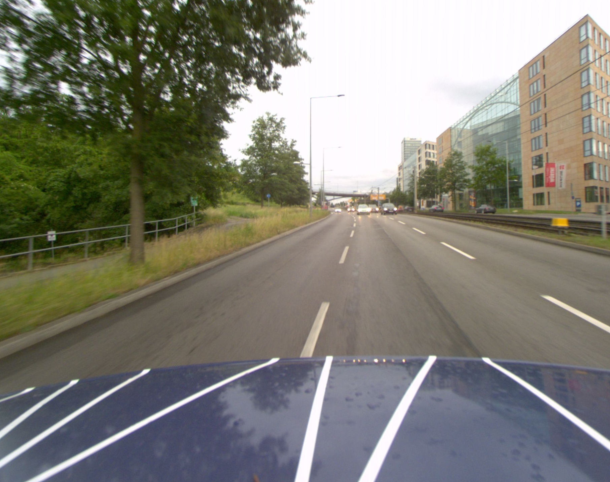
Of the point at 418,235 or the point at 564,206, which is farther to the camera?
the point at 564,206

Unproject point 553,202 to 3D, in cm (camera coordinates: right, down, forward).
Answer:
(4227, -638, 4806)

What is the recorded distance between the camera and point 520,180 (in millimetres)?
47012

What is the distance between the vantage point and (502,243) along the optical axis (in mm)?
10103

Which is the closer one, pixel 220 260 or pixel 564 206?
pixel 220 260

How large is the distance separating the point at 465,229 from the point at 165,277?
45.4 feet

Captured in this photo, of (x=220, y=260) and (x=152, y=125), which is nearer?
(x=152, y=125)

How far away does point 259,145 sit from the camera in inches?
1640

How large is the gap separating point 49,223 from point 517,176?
60424 mm

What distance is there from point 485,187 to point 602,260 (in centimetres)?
5228

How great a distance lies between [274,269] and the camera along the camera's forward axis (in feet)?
26.4

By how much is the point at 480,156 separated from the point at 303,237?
47.8 m

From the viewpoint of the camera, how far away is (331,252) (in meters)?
10.2

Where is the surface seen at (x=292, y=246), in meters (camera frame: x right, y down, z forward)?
(-0.44, 0.18, 12.02)

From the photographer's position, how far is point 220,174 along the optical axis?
69.0 feet

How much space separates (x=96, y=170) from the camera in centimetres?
1876

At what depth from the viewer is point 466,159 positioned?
2512 inches

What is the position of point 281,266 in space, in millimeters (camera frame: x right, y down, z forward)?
(-585, 664, 8368)

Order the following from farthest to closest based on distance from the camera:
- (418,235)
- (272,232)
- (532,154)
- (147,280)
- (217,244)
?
1. (532,154)
2. (272,232)
3. (418,235)
4. (217,244)
5. (147,280)

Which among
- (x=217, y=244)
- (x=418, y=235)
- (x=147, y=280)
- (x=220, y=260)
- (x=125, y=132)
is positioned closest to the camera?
(x=147, y=280)

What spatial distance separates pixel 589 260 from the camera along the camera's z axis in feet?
22.7

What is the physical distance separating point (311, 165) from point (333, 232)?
12.2 m

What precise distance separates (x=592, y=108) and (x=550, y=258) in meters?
50.2
